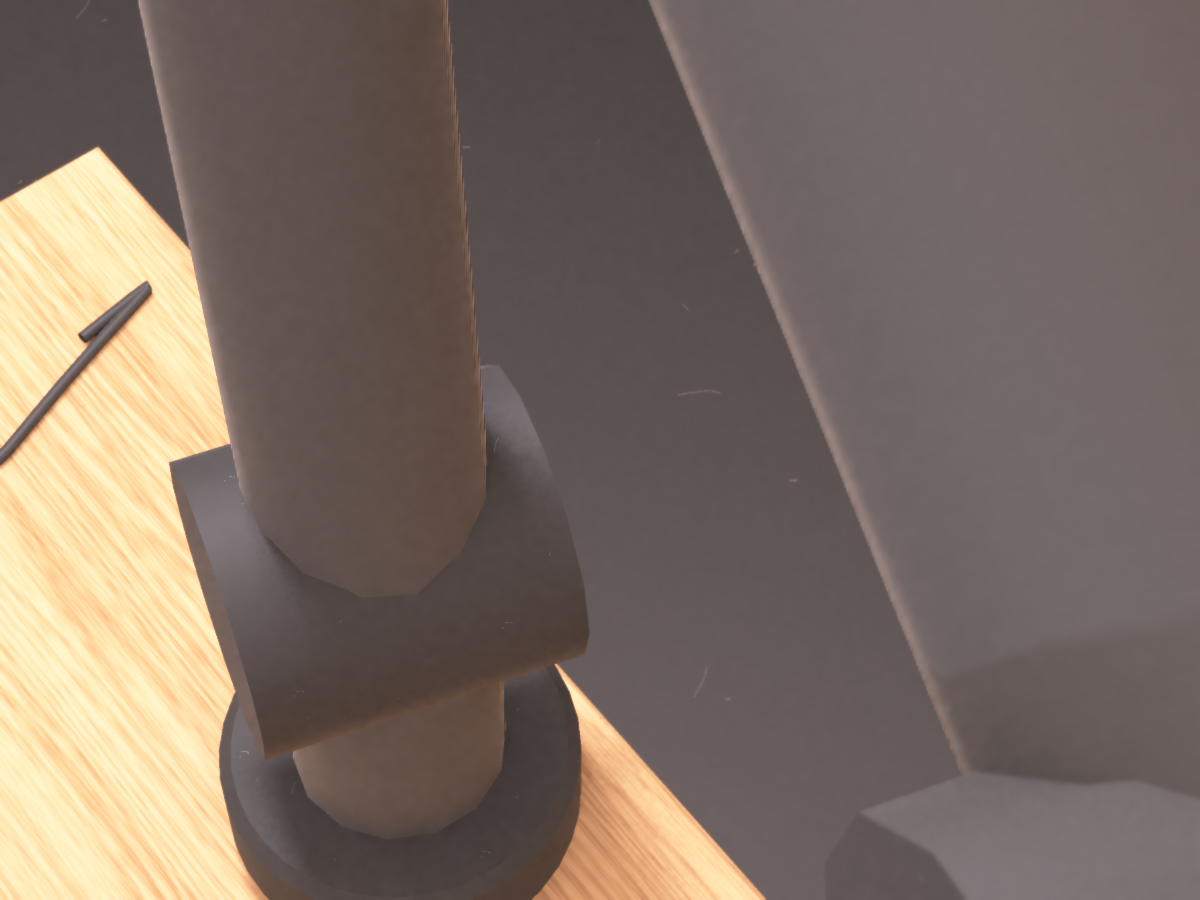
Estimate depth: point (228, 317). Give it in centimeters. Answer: 63.9 cm
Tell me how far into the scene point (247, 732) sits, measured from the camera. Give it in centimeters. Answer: 84.6 cm
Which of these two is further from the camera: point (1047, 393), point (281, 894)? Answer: point (281, 894)
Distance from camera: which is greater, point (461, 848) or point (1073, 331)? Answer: point (461, 848)
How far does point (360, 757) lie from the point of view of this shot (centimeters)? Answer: 78.5 cm
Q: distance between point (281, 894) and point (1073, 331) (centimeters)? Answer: 64.1 cm
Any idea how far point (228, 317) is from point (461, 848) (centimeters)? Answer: 24.2 cm
